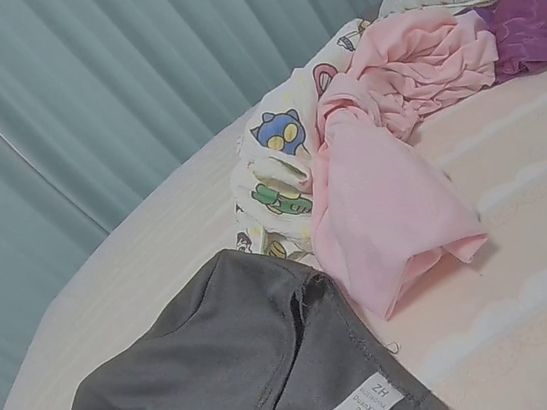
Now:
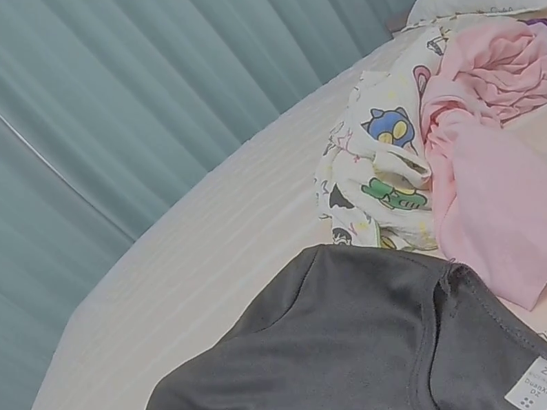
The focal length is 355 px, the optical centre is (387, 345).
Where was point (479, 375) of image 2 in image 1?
[317, 388]
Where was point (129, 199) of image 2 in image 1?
[105, 194]
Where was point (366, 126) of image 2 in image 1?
[255, 131]
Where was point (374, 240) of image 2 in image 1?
[261, 245]
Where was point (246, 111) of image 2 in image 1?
[221, 105]
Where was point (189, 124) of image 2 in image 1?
[162, 118]
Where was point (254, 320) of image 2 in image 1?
[164, 324]
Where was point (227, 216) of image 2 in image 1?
[179, 215]
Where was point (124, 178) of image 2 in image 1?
[99, 172]
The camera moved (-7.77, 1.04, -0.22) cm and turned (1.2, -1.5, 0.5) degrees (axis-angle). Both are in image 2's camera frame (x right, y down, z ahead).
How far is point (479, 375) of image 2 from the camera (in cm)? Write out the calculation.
Match in image 1: (317, 388)
Lens distortion: small
With the camera's turn undone = (317, 388) rotated by (-1.2, 1.5, -0.5) degrees = (327, 396)
Parallax in x = 327 − 479 = -152 px
Pixels from centre = 327 − 387 = -60 px
Depth = (focal length × move right − pixels from centre × move ahead) ÷ parallax = (355 × (-7.77) − (-60) × (-0.22)) ÷ (-152) = (-2758.35 − 13.2) ÷ (-152) = -2771.55 ÷ (-152) = 18.2 cm
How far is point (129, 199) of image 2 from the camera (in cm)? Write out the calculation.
Match in image 1: (105, 194)
Lens distortion: too large to triangulate
Depth by eye ≈ 118.3 cm
